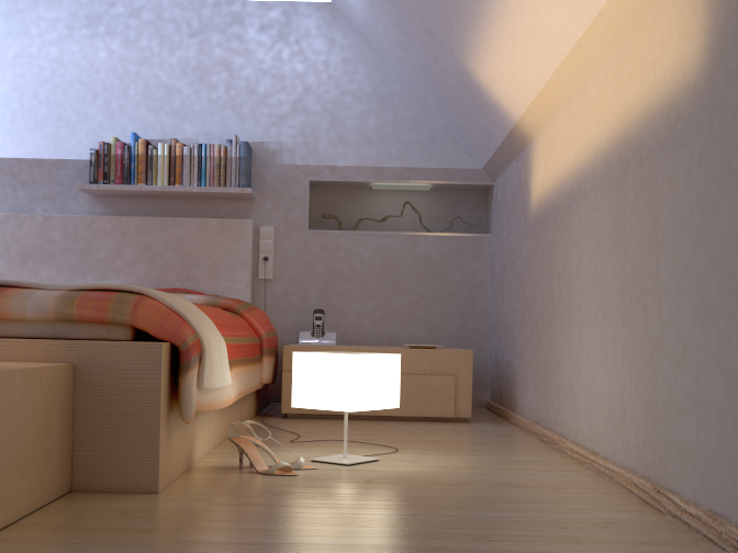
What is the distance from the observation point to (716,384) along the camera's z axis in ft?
6.42

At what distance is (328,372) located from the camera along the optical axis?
2843 millimetres

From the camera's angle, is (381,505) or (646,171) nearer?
(381,505)

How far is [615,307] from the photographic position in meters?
2.75

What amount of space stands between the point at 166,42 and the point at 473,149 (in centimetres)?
179

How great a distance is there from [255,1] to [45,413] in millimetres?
3799

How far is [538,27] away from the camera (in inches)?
128

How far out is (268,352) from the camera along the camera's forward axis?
4241 millimetres

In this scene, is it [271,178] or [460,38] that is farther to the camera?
[271,178]

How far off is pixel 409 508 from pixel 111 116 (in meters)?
3.82

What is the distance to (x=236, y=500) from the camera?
221 cm

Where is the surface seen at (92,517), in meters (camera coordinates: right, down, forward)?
(-0.57, 0.50, 1.97)

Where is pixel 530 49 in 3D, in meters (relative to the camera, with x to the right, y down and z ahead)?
(0.56, -0.79, 3.45)

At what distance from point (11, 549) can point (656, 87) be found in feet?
5.95

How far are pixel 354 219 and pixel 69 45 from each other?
184 centimetres

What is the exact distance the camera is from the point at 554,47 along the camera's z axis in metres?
3.26

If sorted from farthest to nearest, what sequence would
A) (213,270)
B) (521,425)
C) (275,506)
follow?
1. (213,270)
2. (521,425)
3. (275,506)

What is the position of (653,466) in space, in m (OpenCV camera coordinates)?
(0.69, 0.46, 2.34)

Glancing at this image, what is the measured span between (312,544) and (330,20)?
412 centimetres

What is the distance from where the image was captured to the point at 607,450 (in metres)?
2.77

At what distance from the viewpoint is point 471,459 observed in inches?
121

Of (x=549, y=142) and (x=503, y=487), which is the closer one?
(x=503, y=487)

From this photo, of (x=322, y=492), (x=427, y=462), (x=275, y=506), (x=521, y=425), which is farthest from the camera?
(x=521, y=425)
